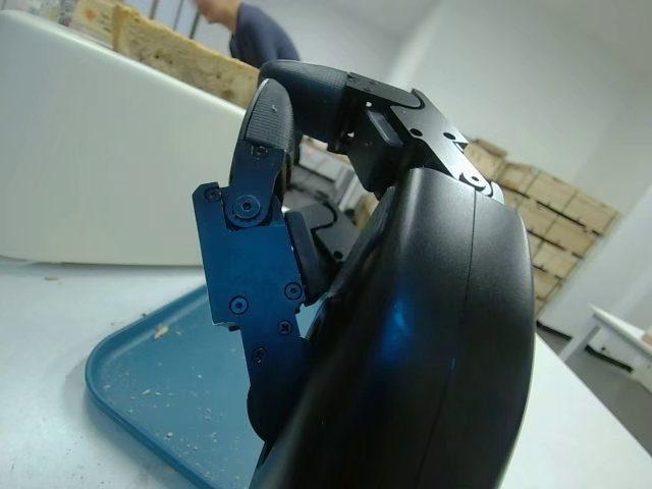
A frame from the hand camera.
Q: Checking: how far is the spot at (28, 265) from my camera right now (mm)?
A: 225
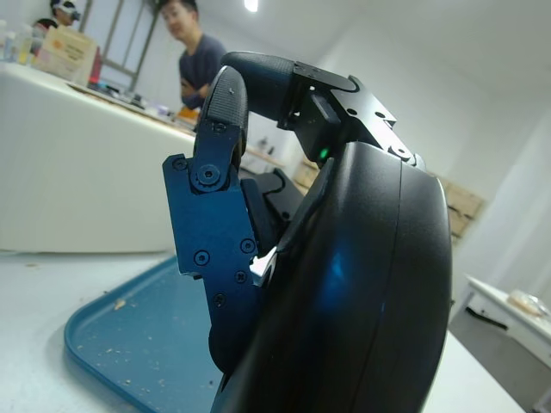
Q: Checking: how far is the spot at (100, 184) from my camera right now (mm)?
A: 280
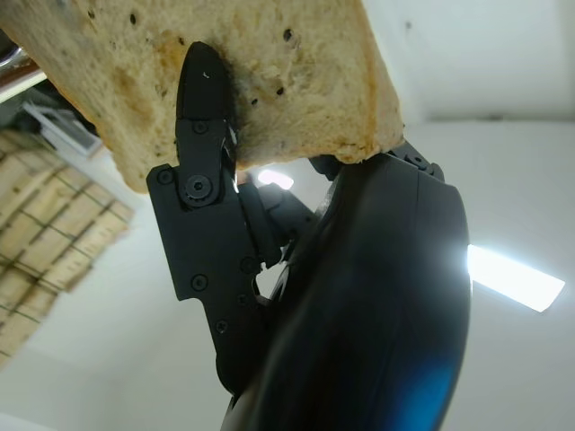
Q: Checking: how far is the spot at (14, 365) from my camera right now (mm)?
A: 2669
